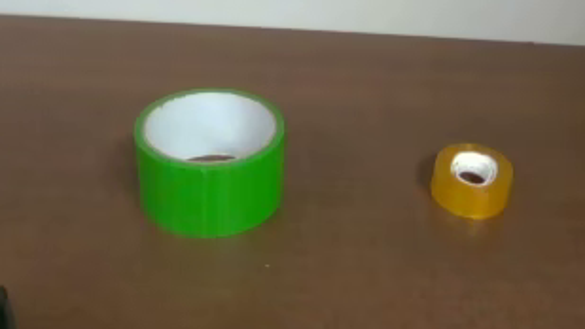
Prompt: To pick up the yellow tape roll at (470, 176), how wide is it across in mm? Use a full sentence.
Response: The yellow tape roll at (470, 176) is roughly 47 mm across.

Prompt: To pick up the green-edged tape roll at (205, 131), how wide is it across in mm? Use a full sentence.
Response: To grasp the green-edged tape roll at (205, 131), the gripper must open about 82 mm.

Prompt: What's the depth to the green-edged tape roll at (205, 131) in mm? Use a full sentence.
Response: The distance between the lens and the green-edged tape roll at (205, 131) is 416 mm.

Prompt: Estimate how far from the lens the yellow tape roll at (470, 176) is. In mm, please. Use a full sentence.
Response: Along the camera's viewing axis, the yellow tape roll at (470, 176) is 416 mm out.

